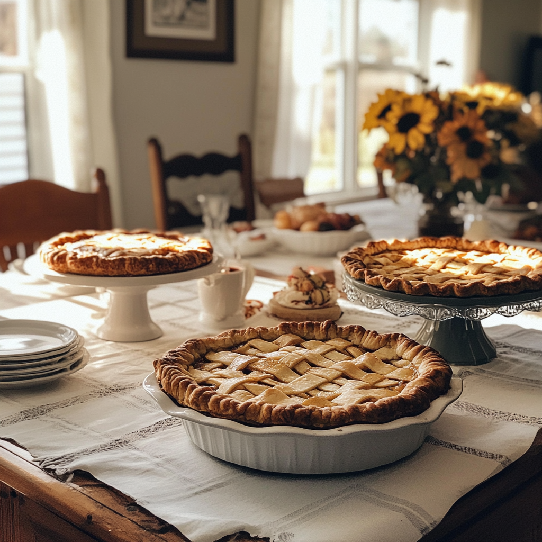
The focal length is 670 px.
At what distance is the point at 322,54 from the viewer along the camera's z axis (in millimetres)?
4402

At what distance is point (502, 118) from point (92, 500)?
1.71m

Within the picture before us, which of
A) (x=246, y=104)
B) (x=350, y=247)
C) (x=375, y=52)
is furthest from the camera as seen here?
(x=375, y=52)

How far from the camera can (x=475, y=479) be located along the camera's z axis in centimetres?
72

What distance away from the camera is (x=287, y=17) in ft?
12.3

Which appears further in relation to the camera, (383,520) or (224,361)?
(224,361)

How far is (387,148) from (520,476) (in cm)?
119

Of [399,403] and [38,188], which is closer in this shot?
[399,403]

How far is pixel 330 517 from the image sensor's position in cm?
65

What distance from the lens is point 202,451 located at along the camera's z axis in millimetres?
782

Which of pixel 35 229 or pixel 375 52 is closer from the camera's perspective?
pixel 35 229

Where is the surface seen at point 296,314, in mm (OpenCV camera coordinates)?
(47, 82, 1262)

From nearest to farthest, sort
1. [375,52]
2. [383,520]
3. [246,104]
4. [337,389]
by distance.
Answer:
1. [383,520]
2. [337,389]
3. [246,104]
4. [375,52]

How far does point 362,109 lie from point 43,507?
4.36 m

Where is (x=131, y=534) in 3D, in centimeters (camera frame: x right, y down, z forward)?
(-13, 25, 63)

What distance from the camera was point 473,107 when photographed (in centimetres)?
188

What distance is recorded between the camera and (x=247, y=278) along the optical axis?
51.4 inches

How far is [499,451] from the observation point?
78 centimetres

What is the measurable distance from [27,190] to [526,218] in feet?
5.22

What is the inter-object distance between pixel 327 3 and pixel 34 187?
115 inches

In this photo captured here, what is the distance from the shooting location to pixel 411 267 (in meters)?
1.14

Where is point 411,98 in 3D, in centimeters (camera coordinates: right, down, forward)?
(38, -47, 182)
